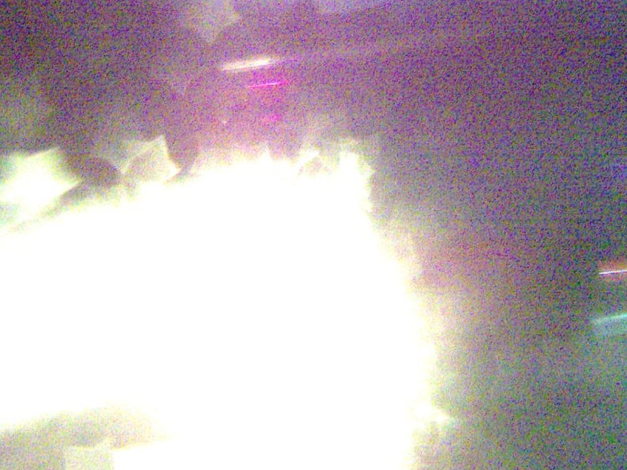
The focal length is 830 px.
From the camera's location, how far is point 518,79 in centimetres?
5384

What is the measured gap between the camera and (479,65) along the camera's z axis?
56706 millimetres

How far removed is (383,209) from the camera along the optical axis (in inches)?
198

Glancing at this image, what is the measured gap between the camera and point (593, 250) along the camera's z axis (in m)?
4.01

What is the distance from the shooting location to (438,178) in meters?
5.30

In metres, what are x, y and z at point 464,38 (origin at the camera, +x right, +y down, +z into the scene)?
(10.52, -13.30, 57.32)

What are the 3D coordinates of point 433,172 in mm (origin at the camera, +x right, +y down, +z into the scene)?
(762, -394, 5329)

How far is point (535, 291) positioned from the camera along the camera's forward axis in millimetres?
3801

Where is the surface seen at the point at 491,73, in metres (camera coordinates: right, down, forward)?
(11.95, -10.55, 55.65)

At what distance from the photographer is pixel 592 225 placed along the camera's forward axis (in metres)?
4.88

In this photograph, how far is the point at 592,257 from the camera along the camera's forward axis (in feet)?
13.2

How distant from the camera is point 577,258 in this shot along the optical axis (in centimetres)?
396
